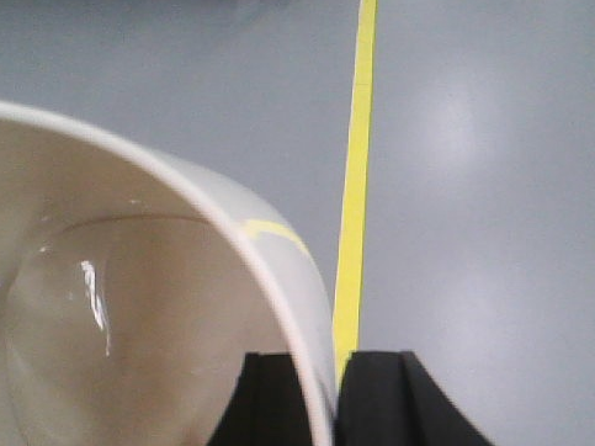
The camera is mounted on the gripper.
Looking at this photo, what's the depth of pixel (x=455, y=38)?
6.3 ft

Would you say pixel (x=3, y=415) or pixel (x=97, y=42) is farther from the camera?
pixel (x=97, y=42)

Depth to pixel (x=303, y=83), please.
5.8 ft

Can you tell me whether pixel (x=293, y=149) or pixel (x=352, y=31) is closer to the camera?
pixel (x=293, y=149)

